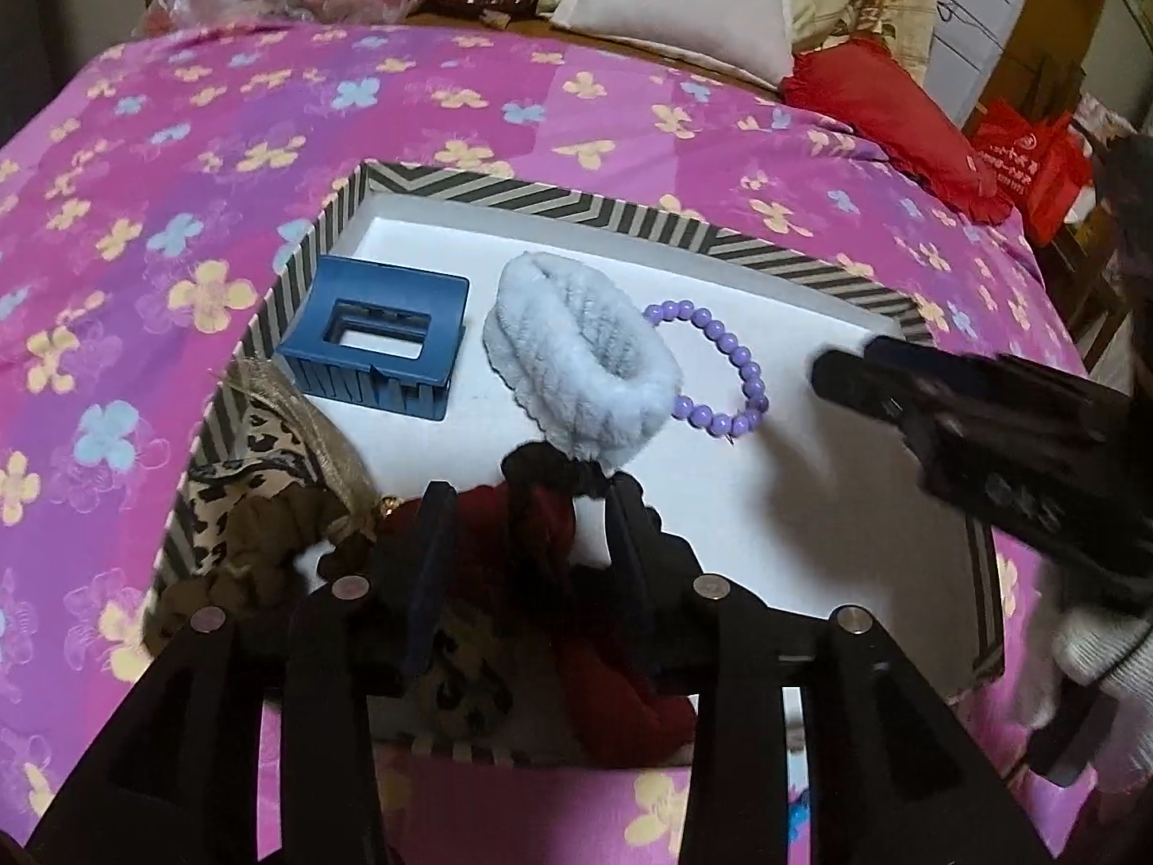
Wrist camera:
(1) Planning a pinch grasp on the fluffy grey scrunchie at (588, 368): how wide is it?
Solution: 5.6 cm.
(2) How far into the scene is the bedspread at (152, 235), counting from the camera?
Solution: 22.2 cm.
(3) what's the real distance the bedspread at (152, 235) to the fluffy grey scrunchie at (588, 368)
Solution: 27.2 cm.
(4) In this picture, how far from the camera is the fluffy grey scrunchie at (588, 368)?
Solution: 15.0 cm.
